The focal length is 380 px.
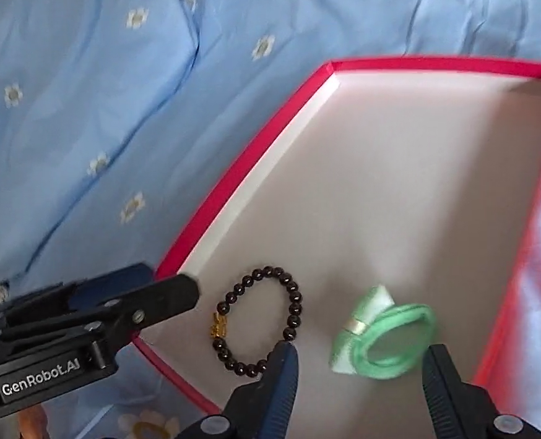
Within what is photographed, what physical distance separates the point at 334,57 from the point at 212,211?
0.914 feet

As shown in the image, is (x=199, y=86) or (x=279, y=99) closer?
(x=279, y=99)

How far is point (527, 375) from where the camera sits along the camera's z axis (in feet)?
0.39

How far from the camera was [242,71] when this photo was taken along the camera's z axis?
55.5cm

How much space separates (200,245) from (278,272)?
7.5 cm

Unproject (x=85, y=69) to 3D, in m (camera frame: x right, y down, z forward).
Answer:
(-0.390, -0.303, 0.667)

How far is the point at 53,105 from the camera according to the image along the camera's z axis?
640 millimetres

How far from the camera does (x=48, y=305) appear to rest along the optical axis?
18.9cm

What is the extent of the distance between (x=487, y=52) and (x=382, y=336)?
28.5cm

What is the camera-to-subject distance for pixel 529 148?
0.629ft

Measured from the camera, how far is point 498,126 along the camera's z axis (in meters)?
0.22

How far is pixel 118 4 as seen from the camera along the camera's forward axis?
689 mm

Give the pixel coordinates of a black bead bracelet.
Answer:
[259, 319]

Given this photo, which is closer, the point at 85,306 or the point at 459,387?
the point at 459,387

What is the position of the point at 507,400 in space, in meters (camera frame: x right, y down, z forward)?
(0.091, 0.072, 0.116)

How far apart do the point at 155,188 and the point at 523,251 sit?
0.41 meters

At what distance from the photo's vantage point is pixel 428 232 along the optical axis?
195 millimetres

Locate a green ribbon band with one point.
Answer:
[385,341]

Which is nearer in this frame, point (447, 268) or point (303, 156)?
point (447, 268)
